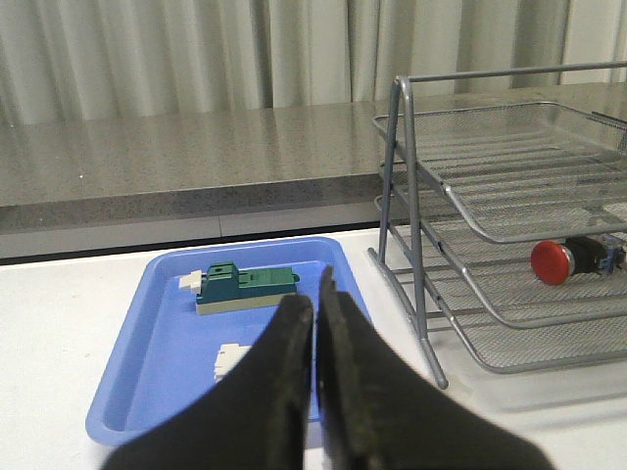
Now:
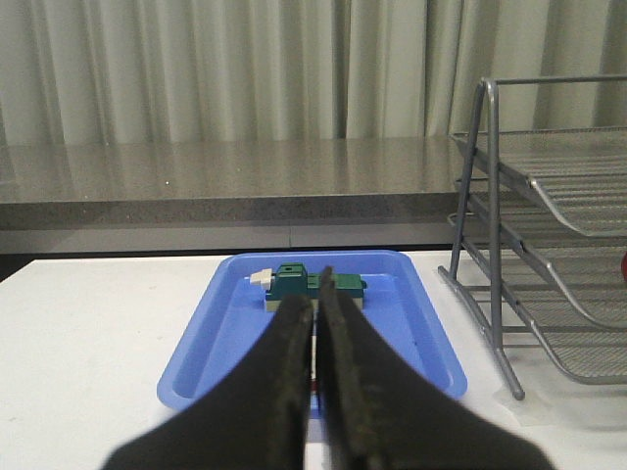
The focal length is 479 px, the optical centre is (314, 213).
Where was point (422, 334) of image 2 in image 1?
hidden
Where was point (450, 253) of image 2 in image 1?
[378, 232]
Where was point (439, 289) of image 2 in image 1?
[369, 273]
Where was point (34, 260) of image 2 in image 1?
out of view
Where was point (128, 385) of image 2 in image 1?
[57, 414]
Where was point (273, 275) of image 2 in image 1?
[203, 277]
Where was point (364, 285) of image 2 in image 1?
[297, 278]
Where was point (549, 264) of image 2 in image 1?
[464, 269]
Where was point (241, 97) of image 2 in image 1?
[158, 68]
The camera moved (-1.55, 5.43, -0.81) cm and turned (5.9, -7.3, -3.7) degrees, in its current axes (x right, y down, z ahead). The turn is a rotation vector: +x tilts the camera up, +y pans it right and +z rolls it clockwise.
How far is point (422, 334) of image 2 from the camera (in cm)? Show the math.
Same point in image 1: hidden, so can't triangulate
Depth ≈ 49.2 cm
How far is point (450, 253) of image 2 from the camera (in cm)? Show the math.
Same point in image 1: (378, 232)
Lens distortion: small
With the camera's turn undone = (378, 232) rotated by (-5.9, 7.3, 3.7) degrees = (439, 289)
Disparity in y = 289 - 253 = 36 px
Pixels from centre = 289 - 213 = 76 px
Depth = (focal length · move down - pixels from centre · move ahead) / disparity = (479 · 5.43 - 76 · (-0.81)) / 36 = (2600.97 - (-61.56)) / 36 = 2662.53 / 36 = 74.0 cm
